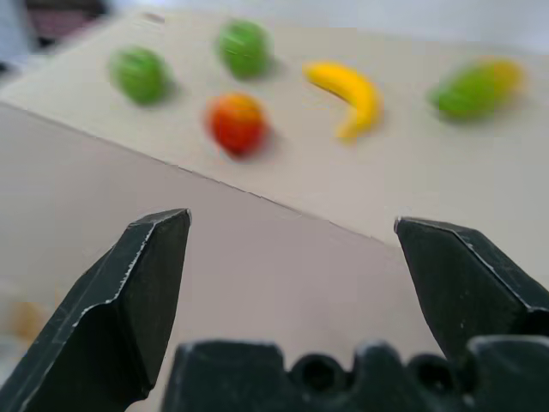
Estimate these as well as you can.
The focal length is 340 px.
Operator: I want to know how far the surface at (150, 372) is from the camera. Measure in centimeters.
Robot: Around 6.7 centimeters.
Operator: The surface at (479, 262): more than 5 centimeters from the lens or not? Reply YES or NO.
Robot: YES.
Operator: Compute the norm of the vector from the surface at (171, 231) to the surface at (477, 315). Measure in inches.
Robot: 2.7 inches
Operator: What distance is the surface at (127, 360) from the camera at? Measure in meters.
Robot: I'd estimate 0.063 meters.
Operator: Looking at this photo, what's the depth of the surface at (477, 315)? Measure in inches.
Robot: Its depth is about 2.7 inches.
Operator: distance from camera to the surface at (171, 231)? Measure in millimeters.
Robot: Approximately 82 millimeters.
